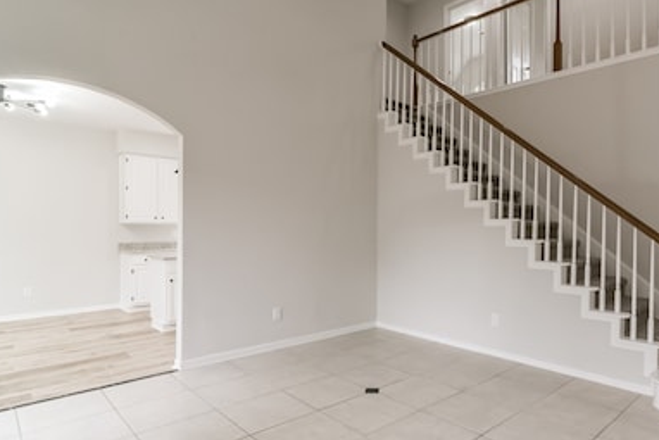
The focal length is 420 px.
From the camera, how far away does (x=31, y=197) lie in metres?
6.67

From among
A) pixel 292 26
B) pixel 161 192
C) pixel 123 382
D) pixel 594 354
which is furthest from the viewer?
pixel 161 192

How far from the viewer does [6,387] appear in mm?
3982

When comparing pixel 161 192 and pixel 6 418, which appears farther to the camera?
pixel 161 192

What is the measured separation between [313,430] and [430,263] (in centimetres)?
249

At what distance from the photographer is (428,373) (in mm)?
3710

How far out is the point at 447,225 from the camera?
457cm

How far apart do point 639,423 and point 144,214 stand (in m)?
7.14

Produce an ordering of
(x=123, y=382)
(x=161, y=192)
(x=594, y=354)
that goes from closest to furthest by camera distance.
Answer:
1. (x=594, y=354)
2. (x=123, y=382)
3. (x=161, y=192)

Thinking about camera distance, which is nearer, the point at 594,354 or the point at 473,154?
the point at 594,354

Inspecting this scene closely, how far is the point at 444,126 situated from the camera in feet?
17.2

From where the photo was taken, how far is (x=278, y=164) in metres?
4.65

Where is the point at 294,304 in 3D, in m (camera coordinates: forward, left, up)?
(4.76, 0.33, -0.93)

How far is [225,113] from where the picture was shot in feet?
14.1

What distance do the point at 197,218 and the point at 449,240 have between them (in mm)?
2601

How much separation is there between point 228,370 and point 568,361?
3115 mm

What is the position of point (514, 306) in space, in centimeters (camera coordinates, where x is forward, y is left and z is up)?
(389, -186, -85)

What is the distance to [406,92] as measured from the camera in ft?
18.8

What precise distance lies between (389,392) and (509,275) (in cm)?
166

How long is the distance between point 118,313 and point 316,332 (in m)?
3.61

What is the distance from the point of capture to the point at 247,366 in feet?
13.6

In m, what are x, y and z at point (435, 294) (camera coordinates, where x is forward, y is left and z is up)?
(4.70, -1.27, -0.86)

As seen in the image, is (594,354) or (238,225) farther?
(238,225)
